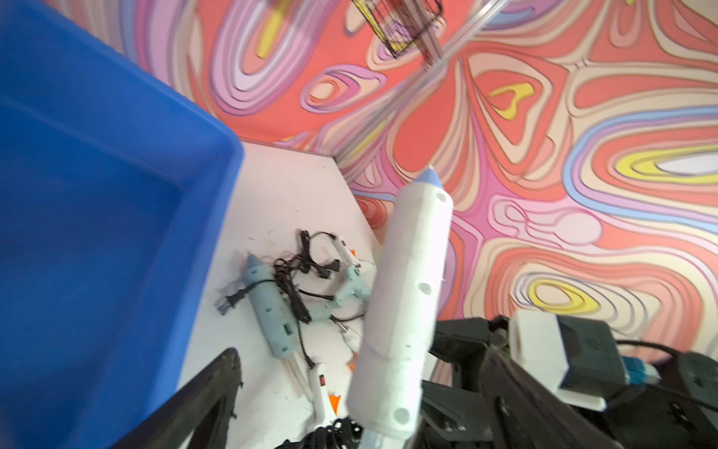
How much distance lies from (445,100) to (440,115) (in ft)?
0.134

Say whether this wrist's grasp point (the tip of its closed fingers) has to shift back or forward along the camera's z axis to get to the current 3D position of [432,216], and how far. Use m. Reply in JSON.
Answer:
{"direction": "forward", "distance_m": 0.073}

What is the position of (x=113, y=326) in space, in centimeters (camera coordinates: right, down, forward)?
(-26.8, 10.8, 27.2)

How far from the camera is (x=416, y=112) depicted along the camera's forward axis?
81.5 centimetres

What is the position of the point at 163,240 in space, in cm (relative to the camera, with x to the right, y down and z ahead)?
(-27.9, 2.6, 35.5)

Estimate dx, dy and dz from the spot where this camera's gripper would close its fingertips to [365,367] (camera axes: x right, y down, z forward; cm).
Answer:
(0.3, 2.4, 4.1)

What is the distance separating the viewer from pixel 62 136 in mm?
325

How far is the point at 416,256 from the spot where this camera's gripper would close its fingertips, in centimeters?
7.7

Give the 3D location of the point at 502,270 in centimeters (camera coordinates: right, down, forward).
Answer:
(40.9, 13.6, 72.6)

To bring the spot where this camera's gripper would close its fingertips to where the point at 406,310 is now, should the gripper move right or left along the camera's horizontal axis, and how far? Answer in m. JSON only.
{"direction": "right", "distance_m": 0.026}

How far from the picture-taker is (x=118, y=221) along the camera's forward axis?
326mm

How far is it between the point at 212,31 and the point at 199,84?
98 millimetres

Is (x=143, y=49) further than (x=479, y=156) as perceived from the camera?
No

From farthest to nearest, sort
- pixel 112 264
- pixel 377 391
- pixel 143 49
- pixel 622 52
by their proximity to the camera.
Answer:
pixel 622 52, pixel 143 49, pixel 112 264, pixel 377 391

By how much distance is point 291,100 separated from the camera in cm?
62.5

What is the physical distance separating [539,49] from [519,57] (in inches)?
1.72

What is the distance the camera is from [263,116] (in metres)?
0.615

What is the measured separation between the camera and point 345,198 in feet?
2.715

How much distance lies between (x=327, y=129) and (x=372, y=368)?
76.4 cm

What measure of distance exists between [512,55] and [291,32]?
58.4 centimetres

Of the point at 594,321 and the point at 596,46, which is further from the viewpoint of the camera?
the point at 596,46

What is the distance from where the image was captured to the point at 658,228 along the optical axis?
0.567 metres

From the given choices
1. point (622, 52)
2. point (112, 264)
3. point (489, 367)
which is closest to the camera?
point (489, 367)

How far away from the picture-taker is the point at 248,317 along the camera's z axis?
399 mm

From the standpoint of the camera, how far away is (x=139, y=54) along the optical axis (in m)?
0.379

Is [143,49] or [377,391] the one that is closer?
[377,391]

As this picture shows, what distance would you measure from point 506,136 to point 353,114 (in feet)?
1.489
